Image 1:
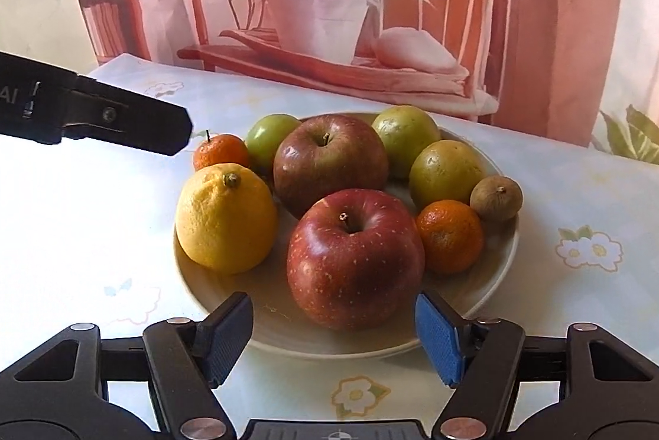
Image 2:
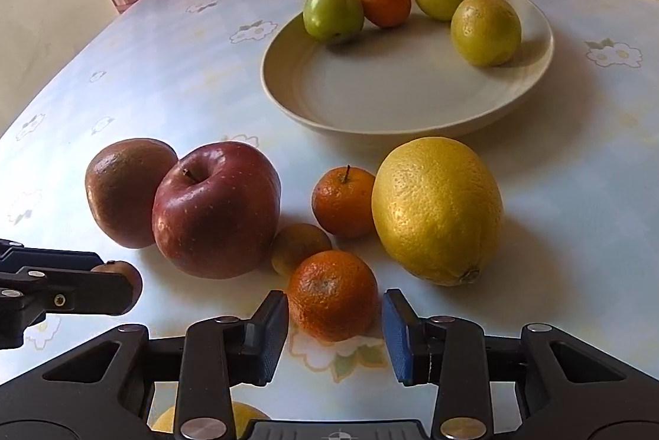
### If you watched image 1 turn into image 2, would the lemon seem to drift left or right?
Right.

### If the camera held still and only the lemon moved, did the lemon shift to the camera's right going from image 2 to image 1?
No.

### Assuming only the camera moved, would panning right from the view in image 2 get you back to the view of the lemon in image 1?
Yes.

